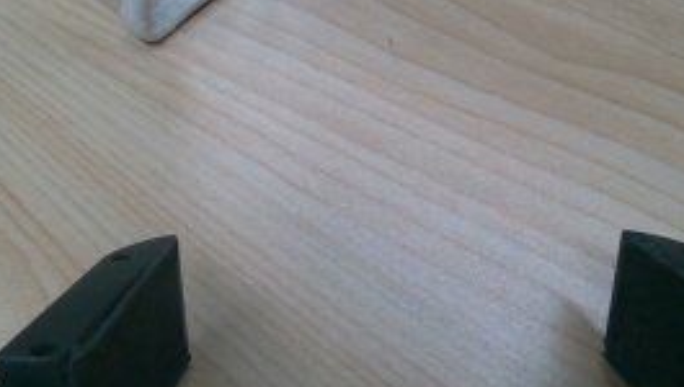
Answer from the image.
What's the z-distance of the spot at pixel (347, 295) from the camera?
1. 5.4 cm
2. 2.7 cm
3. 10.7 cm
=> 3
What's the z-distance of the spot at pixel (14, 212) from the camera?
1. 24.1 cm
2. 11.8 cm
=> 2
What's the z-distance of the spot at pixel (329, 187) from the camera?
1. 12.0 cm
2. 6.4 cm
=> 1
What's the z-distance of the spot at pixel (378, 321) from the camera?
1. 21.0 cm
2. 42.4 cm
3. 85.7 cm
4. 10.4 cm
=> 4
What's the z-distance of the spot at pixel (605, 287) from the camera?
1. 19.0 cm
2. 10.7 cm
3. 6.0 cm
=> 2
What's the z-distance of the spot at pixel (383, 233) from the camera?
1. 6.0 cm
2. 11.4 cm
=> 2
